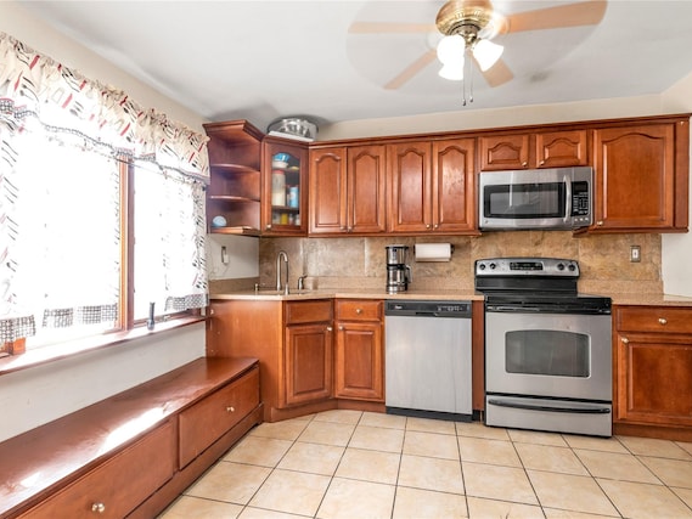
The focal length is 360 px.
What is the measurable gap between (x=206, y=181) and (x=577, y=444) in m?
3.05

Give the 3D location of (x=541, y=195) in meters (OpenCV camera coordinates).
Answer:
(1.43, -0.47, 2.71)

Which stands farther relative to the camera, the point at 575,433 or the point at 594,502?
the point at 575,433

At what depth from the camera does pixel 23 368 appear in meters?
1.42

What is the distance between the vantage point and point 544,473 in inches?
78.5

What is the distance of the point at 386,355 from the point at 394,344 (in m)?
0.11

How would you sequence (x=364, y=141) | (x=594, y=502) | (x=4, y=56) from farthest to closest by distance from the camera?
(x=364, y=141), (x=594, y=502), (x=4, y=56)

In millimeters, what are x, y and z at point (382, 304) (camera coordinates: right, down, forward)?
(276, 342, 2776)

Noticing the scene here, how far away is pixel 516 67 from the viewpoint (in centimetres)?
230

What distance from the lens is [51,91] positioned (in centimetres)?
155

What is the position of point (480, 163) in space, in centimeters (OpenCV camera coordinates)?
(103, -73, 281)

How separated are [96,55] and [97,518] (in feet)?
7.31

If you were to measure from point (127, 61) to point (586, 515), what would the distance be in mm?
3311

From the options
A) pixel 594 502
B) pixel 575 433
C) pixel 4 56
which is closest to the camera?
pixel 4 56

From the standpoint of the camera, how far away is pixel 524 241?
3.03 meters

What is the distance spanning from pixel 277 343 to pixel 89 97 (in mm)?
1829

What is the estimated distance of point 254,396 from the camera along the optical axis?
8.38 feet

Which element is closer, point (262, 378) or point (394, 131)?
point (262, 378)

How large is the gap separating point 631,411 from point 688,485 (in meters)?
0.53

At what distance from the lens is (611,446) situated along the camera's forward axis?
2312 mm

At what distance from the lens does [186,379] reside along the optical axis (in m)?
2.19

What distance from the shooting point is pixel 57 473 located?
1.21 meters

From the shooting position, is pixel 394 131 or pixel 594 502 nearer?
pixel 594 502
